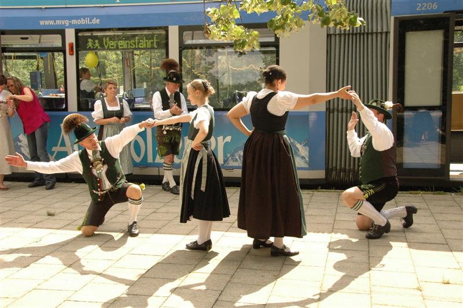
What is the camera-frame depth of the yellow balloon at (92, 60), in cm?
969.5
